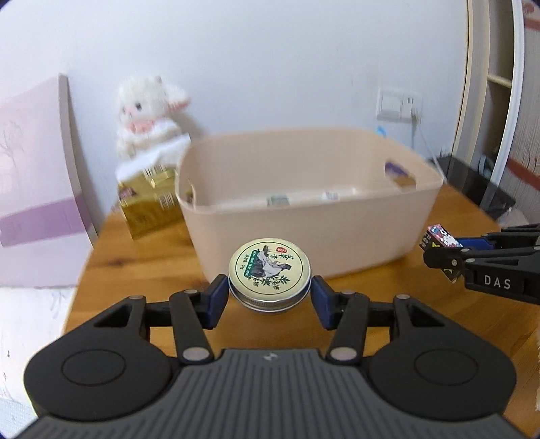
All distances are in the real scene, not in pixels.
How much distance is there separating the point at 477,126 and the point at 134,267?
115.8 cm

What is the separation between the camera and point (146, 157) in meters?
0.368

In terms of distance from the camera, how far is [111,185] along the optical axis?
568 millimetres

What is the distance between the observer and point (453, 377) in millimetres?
41

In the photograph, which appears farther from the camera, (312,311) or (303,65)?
(303,65)

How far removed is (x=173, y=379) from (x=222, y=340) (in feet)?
0.640

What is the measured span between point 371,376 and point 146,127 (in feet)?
1.642

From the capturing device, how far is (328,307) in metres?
0.108

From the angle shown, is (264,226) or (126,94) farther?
(126,94)

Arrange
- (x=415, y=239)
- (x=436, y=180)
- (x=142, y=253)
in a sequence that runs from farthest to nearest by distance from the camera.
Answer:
(x=142, y=253) > (x=415, y=239) > (x=436, y=180)

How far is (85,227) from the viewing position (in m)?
0.495

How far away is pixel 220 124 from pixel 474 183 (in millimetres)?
825

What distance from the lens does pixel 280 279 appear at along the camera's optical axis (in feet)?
0.458

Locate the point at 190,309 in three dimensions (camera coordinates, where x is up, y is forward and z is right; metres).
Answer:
(-0.033, 0.086, -0.030)

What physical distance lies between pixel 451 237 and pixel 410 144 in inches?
25.90

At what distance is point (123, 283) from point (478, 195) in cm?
97.5

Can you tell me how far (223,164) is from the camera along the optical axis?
372 mm

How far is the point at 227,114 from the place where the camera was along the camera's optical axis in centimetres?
55.3

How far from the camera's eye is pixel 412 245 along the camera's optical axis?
0.962 feet

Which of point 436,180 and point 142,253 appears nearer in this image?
point 436,180

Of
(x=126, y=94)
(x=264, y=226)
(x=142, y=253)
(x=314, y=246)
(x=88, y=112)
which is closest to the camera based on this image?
(x=264, y=226)

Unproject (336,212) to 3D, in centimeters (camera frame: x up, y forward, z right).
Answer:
(0.7, 21.2, 5.6)

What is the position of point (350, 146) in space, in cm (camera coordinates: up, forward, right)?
(12.6, 40.2, 13.4)
